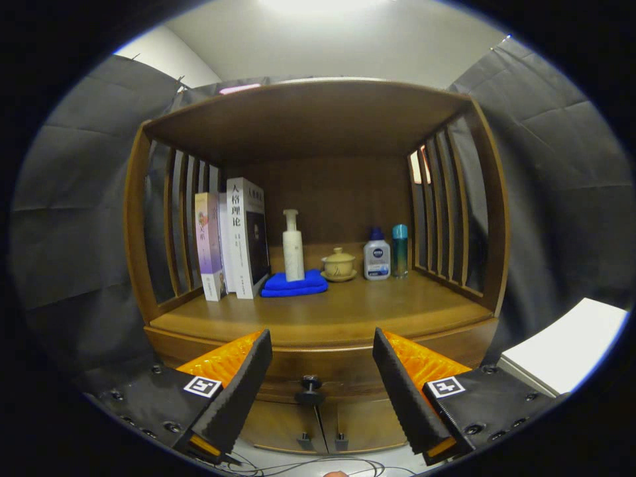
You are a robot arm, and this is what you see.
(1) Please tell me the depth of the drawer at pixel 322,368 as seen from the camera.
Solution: It's 22.0 cm away.
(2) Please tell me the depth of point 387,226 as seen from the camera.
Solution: It's 57.1 cm away.
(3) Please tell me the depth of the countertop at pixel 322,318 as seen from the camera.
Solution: It's 29.9 cm away.
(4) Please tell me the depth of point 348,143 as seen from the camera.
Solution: It's 47.0 cm away.
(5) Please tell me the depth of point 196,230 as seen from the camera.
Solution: It's 37.5 cm away.
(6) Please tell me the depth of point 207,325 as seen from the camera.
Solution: It's 27.2 cm away.
